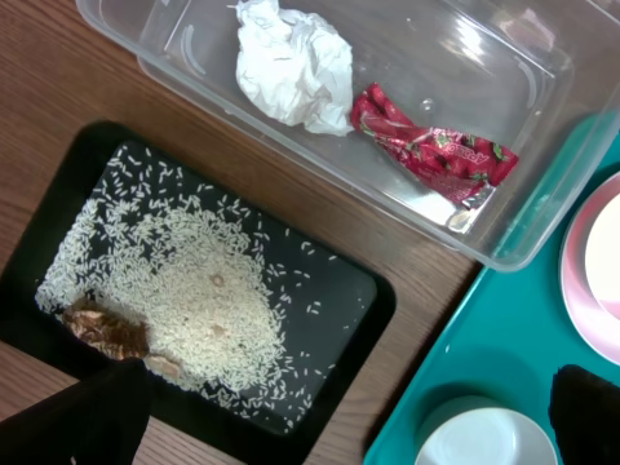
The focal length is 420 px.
Please find the distance between the brown food scrap at (116,336) and the gripper's fingertips.
=> 0.301 m.
What's the lateral misalignment of the black tray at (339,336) relative to the jaws?
=> 0.011 m left.
Going 0.49 m along the direction the fingers point: short of the red wrapper still? (yes/no)
=> No.
If you want to line up with the red wrapper, is it a left or a right move?
=> Right.
